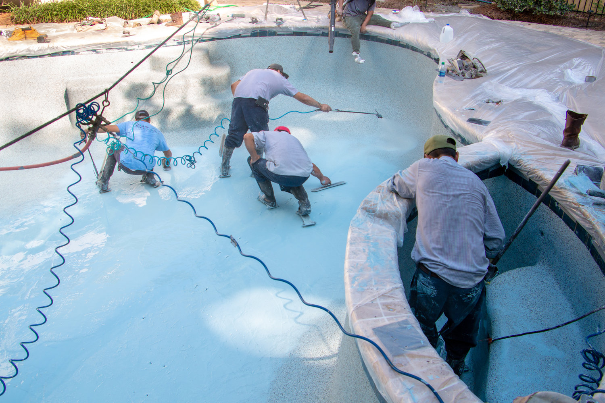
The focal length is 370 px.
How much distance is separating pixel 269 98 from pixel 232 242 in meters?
1.95

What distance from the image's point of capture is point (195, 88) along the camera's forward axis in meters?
5.76

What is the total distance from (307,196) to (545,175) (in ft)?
6.24

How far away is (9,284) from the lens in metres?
2.81

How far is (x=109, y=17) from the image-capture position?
265 inches

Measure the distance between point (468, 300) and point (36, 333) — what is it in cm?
257

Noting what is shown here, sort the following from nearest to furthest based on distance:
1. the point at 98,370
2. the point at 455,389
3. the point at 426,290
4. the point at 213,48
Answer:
the point at 455,389 < the point at 426,290 < the point at 98,370 < the point at 213,48

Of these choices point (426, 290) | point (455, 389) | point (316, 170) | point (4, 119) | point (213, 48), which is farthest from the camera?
point (213, 48)

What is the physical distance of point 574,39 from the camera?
471 cm

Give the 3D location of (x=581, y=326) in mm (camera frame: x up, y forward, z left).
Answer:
(-645, 1902, -1438)

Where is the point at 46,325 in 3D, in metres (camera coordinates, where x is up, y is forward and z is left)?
(-0.83, 2.47, 1.72)

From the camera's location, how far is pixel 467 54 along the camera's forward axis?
4.27 meters

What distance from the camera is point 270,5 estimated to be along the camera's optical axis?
7.27 m

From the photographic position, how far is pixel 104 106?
2990mm

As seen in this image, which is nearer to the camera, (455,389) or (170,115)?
(455,389)

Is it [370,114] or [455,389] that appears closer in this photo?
[455,389]

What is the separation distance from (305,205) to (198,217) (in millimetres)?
993

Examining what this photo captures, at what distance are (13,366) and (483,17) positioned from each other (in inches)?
306

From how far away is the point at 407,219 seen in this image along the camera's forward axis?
2205mm

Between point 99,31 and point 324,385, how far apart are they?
658 cm

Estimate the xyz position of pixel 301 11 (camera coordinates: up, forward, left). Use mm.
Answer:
(3703, 7188, 20)

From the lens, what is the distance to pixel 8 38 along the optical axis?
18.5 feet

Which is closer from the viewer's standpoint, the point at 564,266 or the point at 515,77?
the point at 564,266
